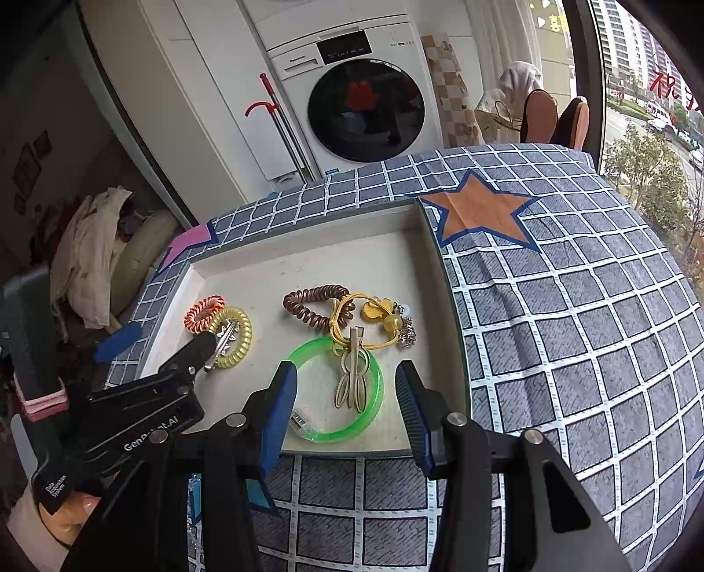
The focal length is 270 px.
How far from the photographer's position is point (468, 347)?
0.559 feet

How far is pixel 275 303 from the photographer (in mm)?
252

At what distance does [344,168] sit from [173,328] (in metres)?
1.11

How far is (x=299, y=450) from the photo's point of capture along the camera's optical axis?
0.16 metres

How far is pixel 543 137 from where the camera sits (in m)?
0.49

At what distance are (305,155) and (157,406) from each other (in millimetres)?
1192

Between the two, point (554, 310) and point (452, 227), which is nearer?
point (554, 310)

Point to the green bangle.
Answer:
[378, 386]

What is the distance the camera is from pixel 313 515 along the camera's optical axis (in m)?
0.13

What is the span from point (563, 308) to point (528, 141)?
0.69 metres

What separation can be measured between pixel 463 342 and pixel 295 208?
305mm

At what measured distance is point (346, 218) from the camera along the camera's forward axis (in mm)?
258

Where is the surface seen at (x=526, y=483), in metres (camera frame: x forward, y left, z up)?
(0.048, -0.049, -0.049)

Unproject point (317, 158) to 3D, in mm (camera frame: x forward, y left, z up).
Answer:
(1119, 123, 651)

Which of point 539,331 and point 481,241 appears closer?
point 539,331

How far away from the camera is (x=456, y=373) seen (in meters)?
0.15

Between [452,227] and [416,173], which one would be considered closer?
[452,227]

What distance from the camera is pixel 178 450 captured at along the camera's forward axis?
2.50 inches
